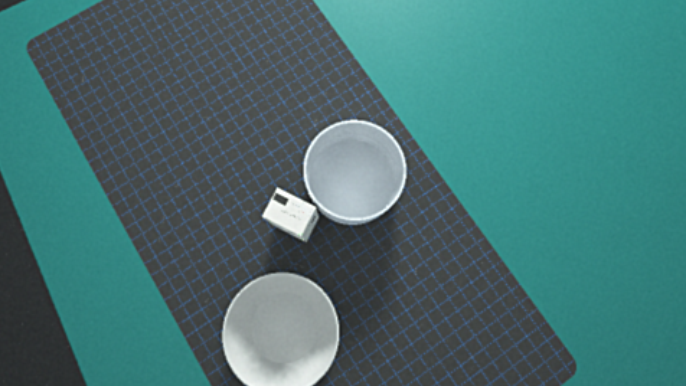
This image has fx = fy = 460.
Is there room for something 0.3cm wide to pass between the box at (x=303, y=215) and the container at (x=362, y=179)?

yes

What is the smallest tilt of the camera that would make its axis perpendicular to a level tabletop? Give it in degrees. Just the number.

9

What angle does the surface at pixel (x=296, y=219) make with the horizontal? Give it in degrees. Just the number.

0

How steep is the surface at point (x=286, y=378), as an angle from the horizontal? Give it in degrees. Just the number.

60

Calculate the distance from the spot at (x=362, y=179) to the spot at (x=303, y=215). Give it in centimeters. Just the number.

12.4

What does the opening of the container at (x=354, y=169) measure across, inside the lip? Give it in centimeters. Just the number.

10.4

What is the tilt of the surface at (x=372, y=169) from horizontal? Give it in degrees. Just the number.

0

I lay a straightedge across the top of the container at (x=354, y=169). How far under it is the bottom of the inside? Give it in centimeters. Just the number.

6.4

